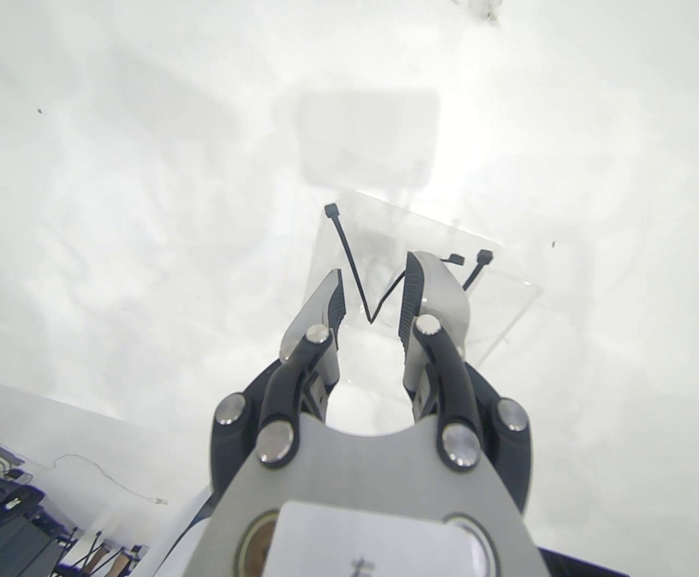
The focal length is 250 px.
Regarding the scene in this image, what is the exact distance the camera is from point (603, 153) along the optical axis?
10.9cm

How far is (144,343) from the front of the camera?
0.216 metres

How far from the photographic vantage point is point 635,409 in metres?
0.170

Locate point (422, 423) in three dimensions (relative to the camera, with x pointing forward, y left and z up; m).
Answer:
(0.069, -0.015, -0.044)

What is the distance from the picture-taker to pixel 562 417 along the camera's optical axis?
0.183 meters

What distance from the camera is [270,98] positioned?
11.9 cm

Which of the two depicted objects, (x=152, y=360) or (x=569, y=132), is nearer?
(x=569, y=132)

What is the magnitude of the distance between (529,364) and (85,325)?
1.199ft

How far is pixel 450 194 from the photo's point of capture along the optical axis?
0.413ft

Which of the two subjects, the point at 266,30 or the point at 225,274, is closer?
the point at 266,30

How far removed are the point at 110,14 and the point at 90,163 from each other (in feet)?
0.263

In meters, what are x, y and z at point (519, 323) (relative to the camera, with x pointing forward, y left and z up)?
(0.153, -0.094, -0.034)

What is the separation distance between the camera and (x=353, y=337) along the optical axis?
0.584ft

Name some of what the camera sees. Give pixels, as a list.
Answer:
- clear plastic sheet (491, 317)

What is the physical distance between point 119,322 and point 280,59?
24.3cm

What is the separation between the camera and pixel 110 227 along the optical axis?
0.542ft

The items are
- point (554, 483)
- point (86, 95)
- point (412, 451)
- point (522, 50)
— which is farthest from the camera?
point (554, 483)

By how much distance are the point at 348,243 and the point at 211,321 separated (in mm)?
135
